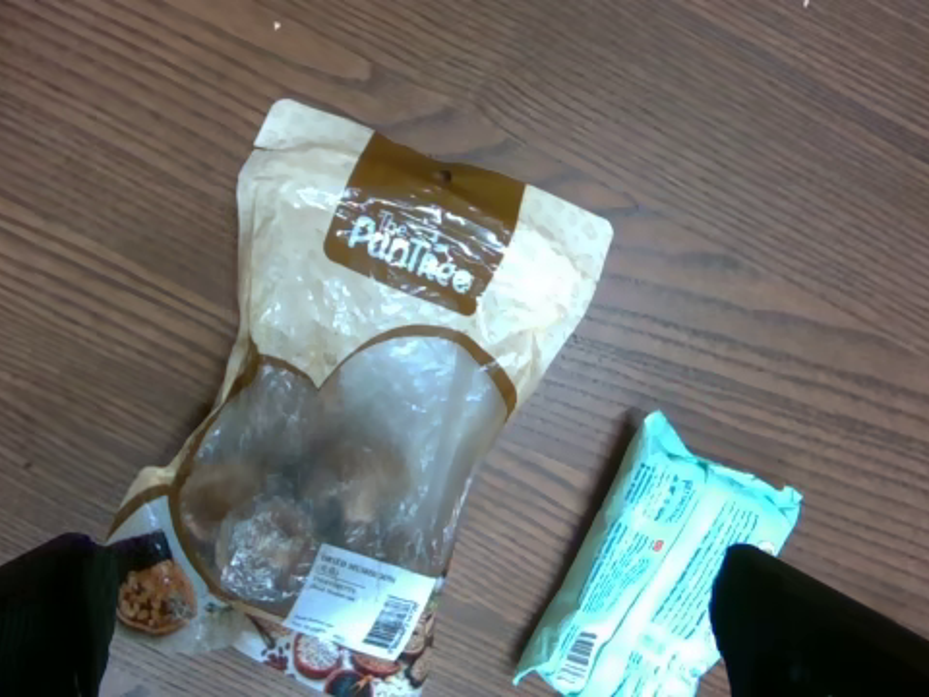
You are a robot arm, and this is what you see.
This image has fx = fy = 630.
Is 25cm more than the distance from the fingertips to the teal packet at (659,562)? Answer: yes
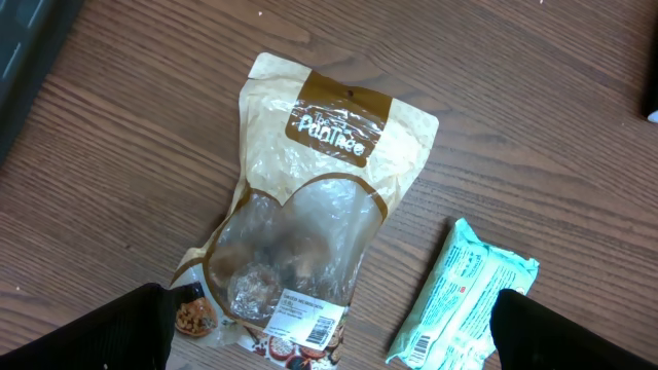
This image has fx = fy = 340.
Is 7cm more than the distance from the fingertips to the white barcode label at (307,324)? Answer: no
